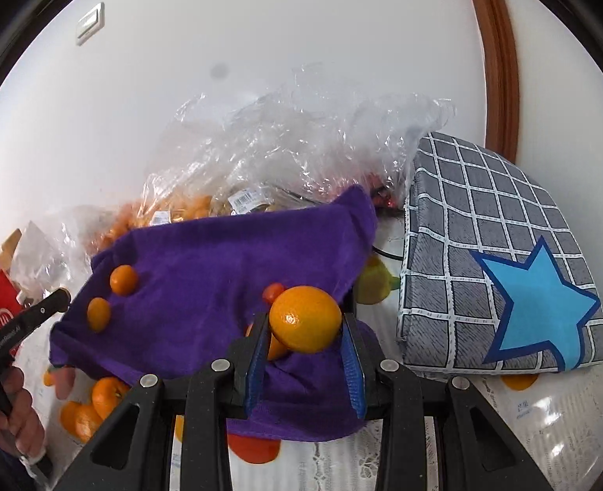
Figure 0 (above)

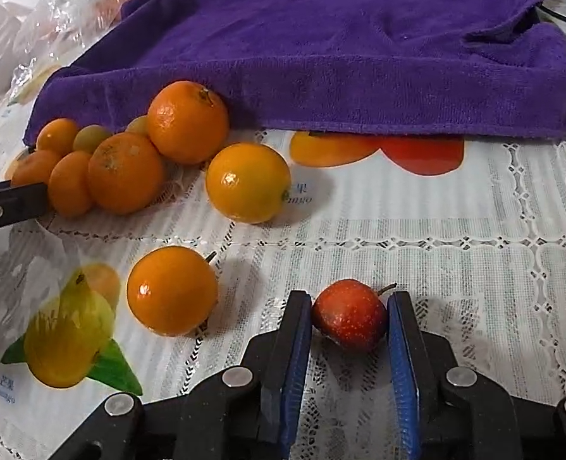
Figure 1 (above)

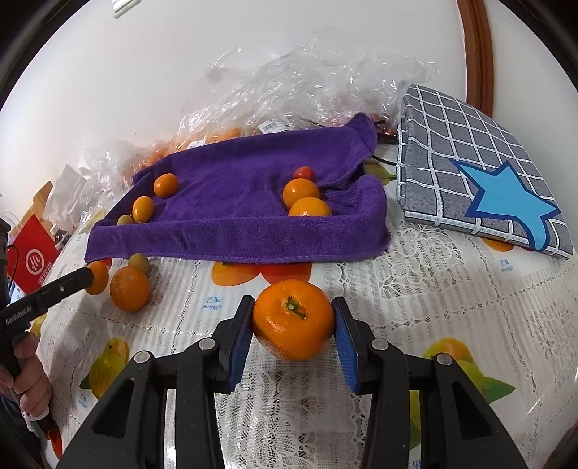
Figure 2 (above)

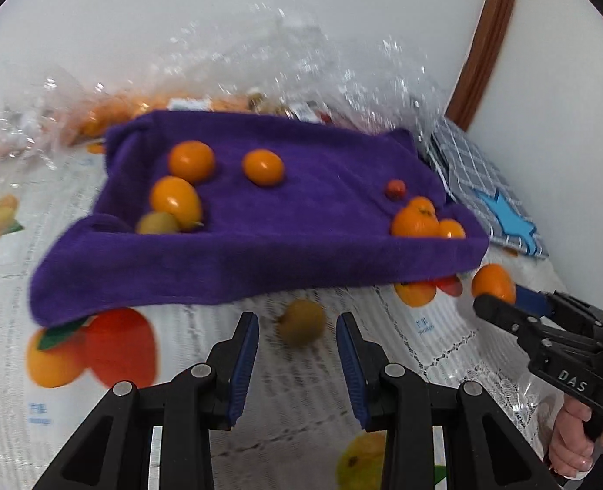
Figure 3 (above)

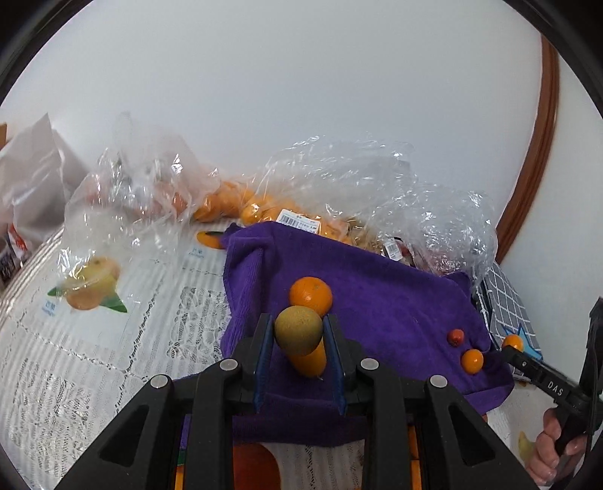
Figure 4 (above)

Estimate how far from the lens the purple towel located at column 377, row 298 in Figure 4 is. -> About 27.4 centimeters.
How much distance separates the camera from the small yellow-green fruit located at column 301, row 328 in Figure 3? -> About 13.3 centimeters.
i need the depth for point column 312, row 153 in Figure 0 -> About 30.7 centimeters.
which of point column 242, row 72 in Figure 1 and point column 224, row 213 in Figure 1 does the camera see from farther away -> Point column 242, row 72 in Figure 1.
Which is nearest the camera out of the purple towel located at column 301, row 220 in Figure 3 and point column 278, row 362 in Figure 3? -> Point column 278, row 362 in Figure 3.
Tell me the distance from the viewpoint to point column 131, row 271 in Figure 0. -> About 24.6 centimeters.
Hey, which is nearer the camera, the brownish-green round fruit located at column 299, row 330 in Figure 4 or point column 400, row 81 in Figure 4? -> The brownish-green round fruit located at column 299, row 330 in Figure 4.
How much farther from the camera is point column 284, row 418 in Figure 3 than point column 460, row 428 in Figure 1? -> 4.7 centimeters.
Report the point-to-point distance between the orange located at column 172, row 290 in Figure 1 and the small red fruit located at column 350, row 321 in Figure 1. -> About 6.0 centimeters.
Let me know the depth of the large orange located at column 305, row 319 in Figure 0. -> About 10.0 centimeters.
